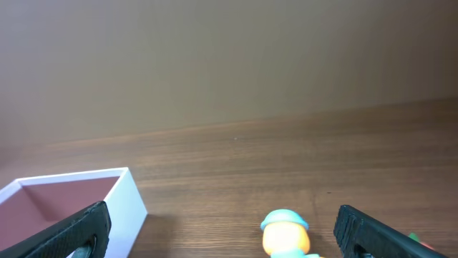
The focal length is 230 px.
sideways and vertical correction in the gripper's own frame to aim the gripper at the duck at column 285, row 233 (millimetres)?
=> 63 mm to the right, 139 mm down
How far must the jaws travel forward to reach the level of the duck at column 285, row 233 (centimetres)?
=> around 11.2 cm
